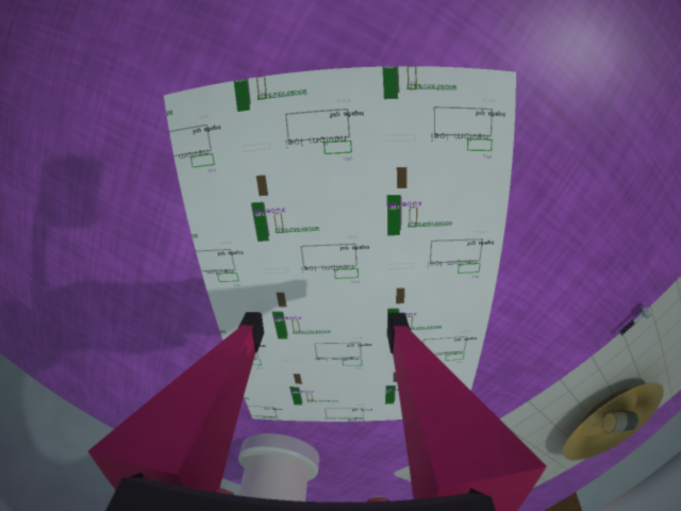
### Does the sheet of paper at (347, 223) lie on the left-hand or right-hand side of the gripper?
Right.

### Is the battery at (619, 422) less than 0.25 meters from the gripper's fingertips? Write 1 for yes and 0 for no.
0

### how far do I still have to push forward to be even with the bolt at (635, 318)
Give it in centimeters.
5.9 centimeters.

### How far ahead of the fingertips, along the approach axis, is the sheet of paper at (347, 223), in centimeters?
6.4 centimeters.

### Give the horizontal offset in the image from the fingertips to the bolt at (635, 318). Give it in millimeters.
Right by 278 millimeters.

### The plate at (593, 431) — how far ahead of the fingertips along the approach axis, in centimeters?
8.6 centimeters.

